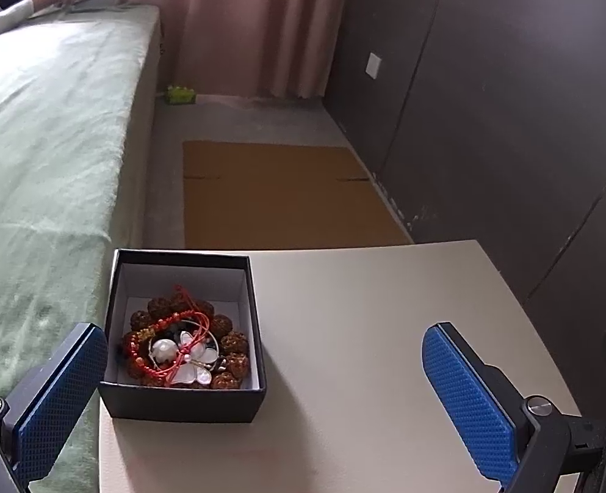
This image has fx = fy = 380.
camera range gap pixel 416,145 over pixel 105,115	60.4 centimetres
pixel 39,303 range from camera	26.6 centimetres
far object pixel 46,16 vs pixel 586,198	pixel 46,16
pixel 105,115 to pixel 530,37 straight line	89.7 centimetres
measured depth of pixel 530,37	64.6 centimetres
